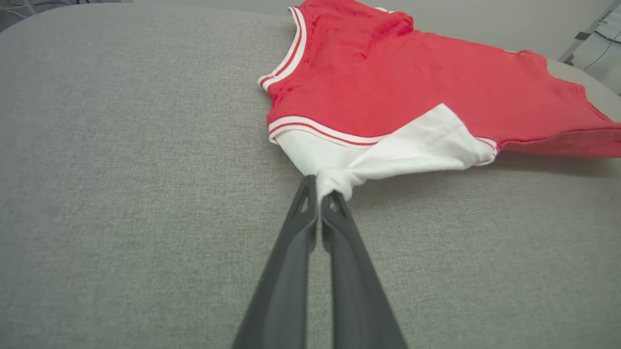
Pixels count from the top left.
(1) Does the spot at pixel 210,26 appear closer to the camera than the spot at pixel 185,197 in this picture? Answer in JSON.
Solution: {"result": false}
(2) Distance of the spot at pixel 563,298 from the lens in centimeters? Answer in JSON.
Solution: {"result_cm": 16.7}
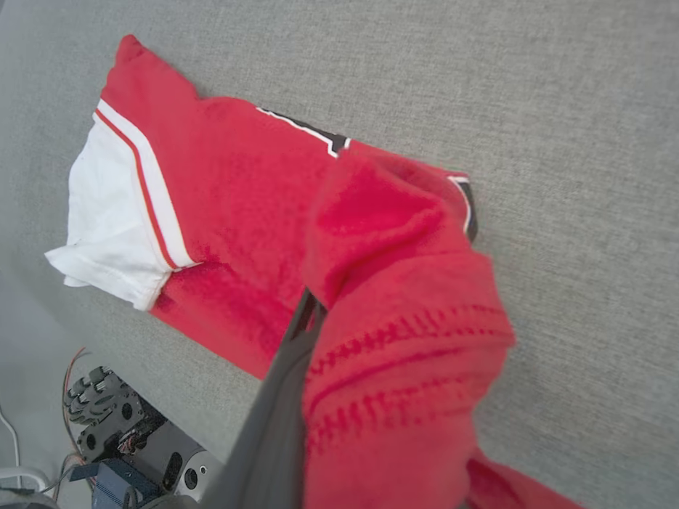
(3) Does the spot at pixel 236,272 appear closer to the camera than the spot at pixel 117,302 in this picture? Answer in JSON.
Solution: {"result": true}
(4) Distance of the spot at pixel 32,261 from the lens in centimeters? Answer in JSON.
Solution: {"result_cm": 34.0}
